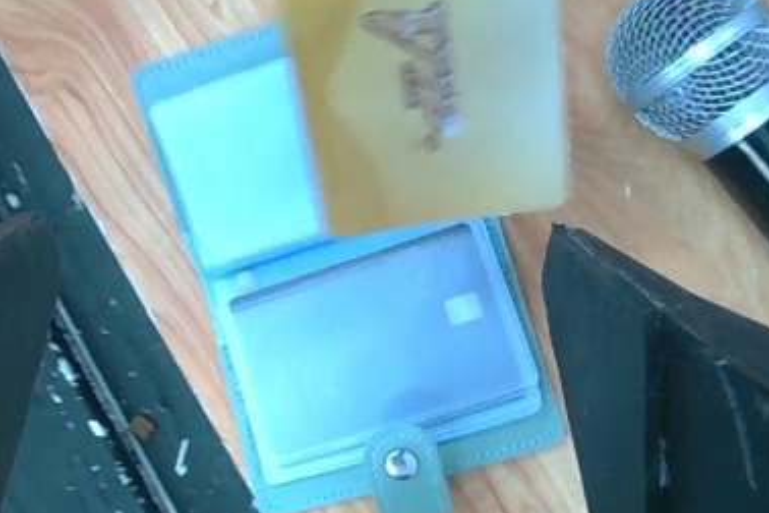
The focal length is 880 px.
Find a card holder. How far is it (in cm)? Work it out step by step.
Location: (373, 326)
Endpoints: (211, 313), (498, 229)
Size in pixels = √((498 - 211)² + (313 - 229)²) = 299 px
Actual size ≈ 10.0 cm
Distance from the camera = focal length · actual size / size in pixels = 880 · 10.0 / 299 = 29.4 cm
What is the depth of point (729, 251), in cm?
27.8
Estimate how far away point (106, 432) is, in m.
0.309
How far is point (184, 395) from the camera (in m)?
0.322
